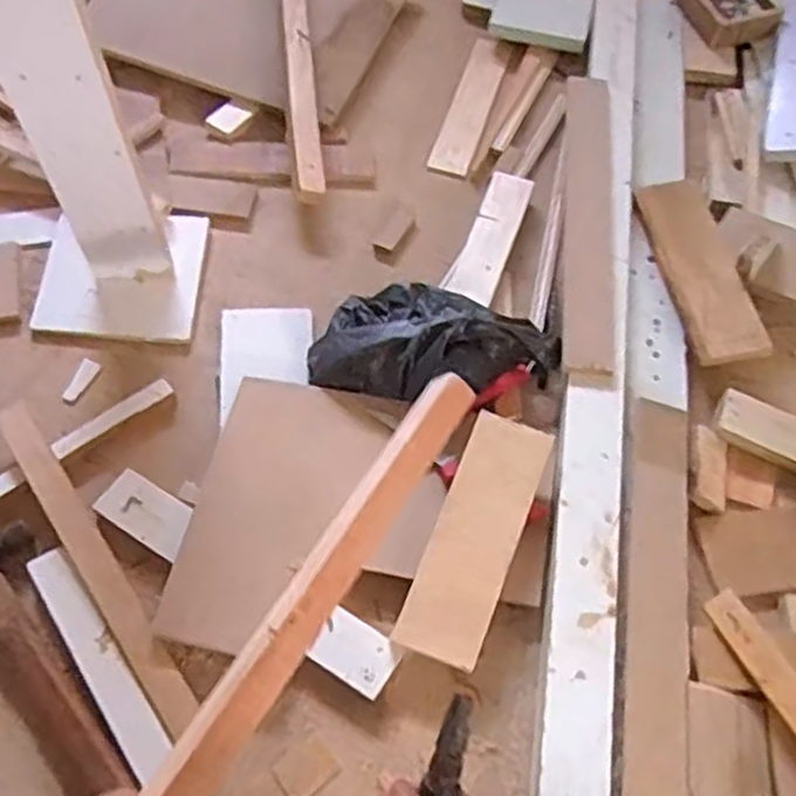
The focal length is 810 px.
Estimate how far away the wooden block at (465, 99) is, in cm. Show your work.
Edges: (494, 40), (445, 174)
Real size: about 17.6 cm
Apparent size = sqrt((494 - 445)^2 + (174 - 40)^2) = 143 px
Distance from the camera = focal length * real size / apparent size = 810 * 17.6 / 143 = 99.7 cm
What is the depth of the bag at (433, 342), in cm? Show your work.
Edges: (309, 348), (560, 348)
Real size: about 23.9 cm
Apparent size = 560 - 309 = 251 px
Distance from the camera = focal length * real size / apparent size = 810 * 23.9 / 251 = 77.1 cm
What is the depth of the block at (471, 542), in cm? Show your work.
Edges: (524, 424), (431, 659)
Real size: about 21.3 cm
Apparent size = sqrt((524 - 431)^2 + (659 - 424)^2) = 253 px
Distance from the camera = focal length * real size / apparent size = 810 * 21.3 / 253 = 68.2 cm
